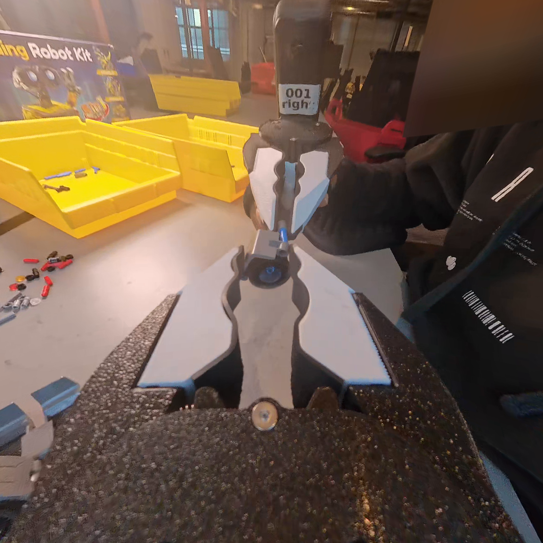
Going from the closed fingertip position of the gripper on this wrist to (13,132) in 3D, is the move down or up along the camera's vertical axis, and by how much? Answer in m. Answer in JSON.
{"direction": "up", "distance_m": 0.239}

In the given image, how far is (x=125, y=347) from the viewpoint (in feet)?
0.236

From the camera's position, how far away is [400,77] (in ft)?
3.450

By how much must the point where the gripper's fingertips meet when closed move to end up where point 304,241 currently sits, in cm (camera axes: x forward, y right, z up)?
(22.2, 5.4, 3.4)

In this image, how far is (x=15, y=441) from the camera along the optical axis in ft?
0.505

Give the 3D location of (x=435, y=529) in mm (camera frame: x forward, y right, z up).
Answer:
(38, 27, -43)

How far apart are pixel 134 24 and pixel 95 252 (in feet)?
2.103

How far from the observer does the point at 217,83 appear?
0.810m

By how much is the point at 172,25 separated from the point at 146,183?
4.289m

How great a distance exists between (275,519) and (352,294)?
0.239ft

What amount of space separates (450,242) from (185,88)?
99.4cm

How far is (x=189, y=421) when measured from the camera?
5.1 centimetres

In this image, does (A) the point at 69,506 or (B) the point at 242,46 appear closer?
(A) the point at 69,506

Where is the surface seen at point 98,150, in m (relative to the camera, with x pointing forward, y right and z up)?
(0.494, -0.376, 0.263)

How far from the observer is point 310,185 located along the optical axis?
0.578 ft

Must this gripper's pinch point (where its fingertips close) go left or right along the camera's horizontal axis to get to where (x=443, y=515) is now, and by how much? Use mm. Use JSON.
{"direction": "right", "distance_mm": 29}

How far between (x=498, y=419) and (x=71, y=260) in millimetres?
458

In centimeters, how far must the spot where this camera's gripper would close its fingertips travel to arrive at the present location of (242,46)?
561.0

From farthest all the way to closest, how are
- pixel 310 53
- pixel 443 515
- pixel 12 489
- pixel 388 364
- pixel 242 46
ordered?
1. pixel 242 46
2. pixel 310 53
3. pixel 12 489
4. pixel 388 364
5. pixel 443 515

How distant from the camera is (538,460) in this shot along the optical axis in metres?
0.133

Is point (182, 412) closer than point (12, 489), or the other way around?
point (182, 412)

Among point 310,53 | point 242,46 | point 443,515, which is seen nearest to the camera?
point 443,515

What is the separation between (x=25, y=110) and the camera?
432 millimetres

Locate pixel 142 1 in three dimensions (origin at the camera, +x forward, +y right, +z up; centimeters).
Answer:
(252.6, -143.1, 299.0)

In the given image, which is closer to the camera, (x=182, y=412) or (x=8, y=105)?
(x=182, y=412)

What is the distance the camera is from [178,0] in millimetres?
3549

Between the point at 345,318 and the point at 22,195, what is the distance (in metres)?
0.472
